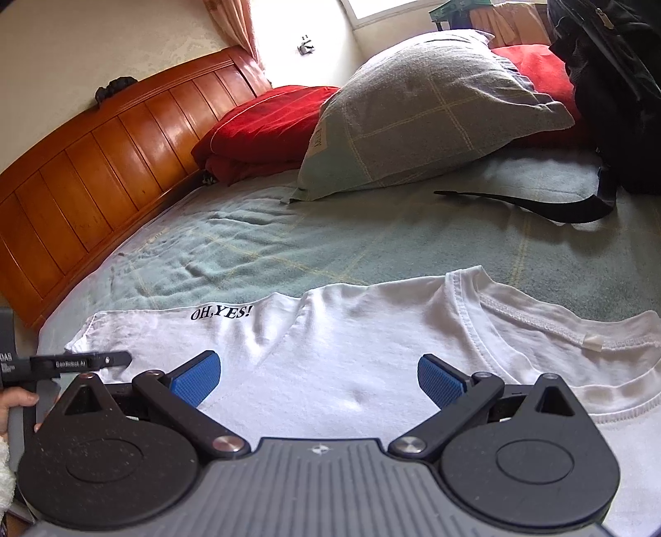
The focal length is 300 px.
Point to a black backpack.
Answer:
(612,91)

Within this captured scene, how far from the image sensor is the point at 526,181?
295 millimetres

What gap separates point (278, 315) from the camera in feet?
0.896

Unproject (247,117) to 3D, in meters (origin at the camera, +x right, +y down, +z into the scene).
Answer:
(-0.225, -0.511, 0.835)

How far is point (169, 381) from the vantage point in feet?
0.297

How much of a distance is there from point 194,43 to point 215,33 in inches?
5.50

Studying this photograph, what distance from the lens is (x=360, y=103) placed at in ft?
1.423

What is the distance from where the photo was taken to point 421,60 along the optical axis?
0.374 m

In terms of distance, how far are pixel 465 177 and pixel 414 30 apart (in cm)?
208.6

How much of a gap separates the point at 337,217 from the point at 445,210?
14.8 cm

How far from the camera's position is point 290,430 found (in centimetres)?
17.5

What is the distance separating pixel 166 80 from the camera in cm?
97.9

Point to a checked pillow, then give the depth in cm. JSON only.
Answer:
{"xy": [434, 108], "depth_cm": 33.8}

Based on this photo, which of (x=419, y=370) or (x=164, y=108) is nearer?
(x=419, y=370)

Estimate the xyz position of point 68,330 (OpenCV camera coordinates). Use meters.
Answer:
(-0.560, 0.104, 0.509)

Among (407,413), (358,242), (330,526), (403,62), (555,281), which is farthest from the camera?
(403,62)

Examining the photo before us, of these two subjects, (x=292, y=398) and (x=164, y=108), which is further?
(x=164, y=108)

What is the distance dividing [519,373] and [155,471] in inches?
6.83

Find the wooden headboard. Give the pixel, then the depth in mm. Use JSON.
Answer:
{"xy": [103, 165], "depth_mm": 870}

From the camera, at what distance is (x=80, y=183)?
816 mm
